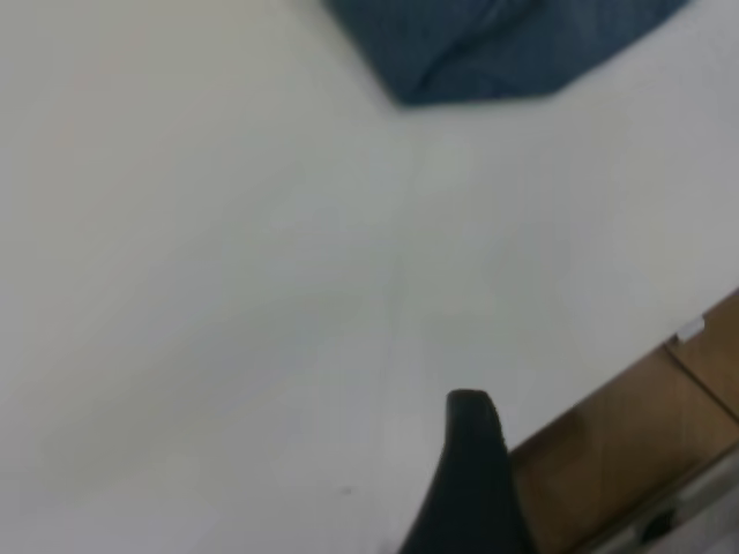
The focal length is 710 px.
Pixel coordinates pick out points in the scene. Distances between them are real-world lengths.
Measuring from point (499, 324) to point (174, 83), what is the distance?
0.292m

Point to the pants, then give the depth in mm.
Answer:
(508, 42), 518 mm

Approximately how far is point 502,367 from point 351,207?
0.487 ft

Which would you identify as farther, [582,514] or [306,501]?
[582,514]

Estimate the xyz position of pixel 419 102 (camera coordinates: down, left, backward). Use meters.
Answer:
(-0.131, -0.030, -0.506)

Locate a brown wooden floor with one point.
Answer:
(647, 439)

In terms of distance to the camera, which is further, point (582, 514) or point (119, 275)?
point (582, 514)

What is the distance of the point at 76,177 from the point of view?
0.493m

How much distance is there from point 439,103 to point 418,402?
21.6 centimetres

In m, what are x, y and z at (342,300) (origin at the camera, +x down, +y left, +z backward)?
(0.011, 0.023, -0.462)

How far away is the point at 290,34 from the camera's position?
533 millimetres

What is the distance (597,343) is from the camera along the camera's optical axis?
0.453 m

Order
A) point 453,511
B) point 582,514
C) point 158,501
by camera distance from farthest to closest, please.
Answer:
point 582,514 → point 158,501 → point 453,511

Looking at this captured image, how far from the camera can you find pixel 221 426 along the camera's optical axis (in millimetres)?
436

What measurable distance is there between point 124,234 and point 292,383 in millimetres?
155

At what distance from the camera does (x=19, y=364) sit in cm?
44.9

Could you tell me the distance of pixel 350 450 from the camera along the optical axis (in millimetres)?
433

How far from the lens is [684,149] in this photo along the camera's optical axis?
0.498 m

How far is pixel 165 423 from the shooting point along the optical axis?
1.432 feet
